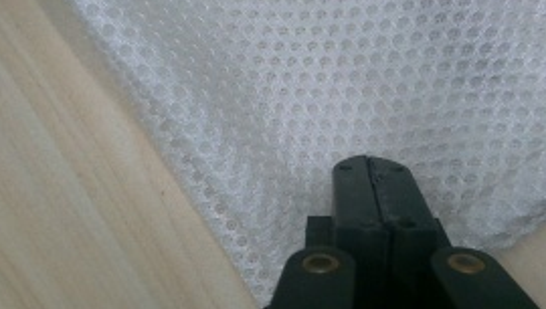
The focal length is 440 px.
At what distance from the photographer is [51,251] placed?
0.406ft

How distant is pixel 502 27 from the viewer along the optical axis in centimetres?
9.2

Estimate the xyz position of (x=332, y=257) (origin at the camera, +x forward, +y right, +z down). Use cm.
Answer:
(6.6, 0.9, 1.6)

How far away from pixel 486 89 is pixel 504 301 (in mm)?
53

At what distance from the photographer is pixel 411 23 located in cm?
9.6

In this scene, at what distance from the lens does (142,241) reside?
11.9 centimetres

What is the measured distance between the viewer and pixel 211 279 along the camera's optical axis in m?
0.115

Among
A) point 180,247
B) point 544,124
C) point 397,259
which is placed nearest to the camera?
point 397,259

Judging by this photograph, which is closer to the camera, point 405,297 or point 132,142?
point 405,297

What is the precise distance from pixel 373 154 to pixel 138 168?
6.3cm

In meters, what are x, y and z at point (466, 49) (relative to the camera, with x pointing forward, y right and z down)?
(0.093, 0.043, -0.023)

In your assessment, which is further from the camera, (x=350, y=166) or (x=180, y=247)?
(x=180, y=247)

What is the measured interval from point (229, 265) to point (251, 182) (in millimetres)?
26

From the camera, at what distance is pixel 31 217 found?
4.95 inches

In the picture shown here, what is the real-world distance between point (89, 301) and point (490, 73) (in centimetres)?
11.4

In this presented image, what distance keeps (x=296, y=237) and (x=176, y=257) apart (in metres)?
0.037

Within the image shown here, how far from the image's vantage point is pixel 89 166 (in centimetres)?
12.4

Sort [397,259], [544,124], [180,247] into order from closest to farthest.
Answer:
[397,259], [544,124], [180,247]

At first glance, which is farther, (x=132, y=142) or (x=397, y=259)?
(x=132, y=142)

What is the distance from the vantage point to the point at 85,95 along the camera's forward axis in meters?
0.126

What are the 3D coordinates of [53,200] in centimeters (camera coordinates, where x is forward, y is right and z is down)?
(12.5, -5.8, 1.3)

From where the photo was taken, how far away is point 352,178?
0.085m
